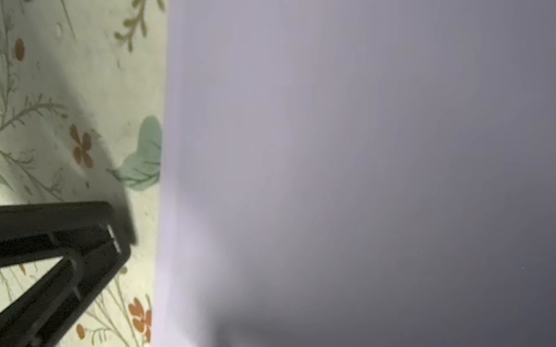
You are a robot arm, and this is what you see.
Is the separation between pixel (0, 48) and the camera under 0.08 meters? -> no
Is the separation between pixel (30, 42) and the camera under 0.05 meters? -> no
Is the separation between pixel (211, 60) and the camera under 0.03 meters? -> no
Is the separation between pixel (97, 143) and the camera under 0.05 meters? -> no
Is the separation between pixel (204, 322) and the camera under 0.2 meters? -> yes
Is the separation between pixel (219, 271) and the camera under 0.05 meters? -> no
